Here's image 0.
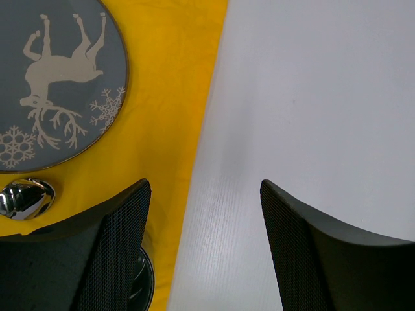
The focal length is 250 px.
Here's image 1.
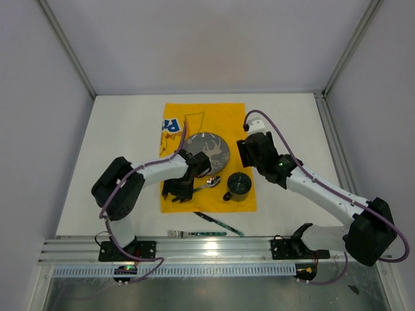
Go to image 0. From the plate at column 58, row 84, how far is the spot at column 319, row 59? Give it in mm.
That's roughly 315 millimetres.
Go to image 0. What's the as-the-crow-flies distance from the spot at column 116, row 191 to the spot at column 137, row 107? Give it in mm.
Roughly 93 millimetres.
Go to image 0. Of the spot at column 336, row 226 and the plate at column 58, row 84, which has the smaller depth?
The spot at column 336, row 226 is nearer.
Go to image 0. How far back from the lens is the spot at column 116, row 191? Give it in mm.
Approximately 272 millimetres.
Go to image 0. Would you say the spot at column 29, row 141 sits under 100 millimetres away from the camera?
no
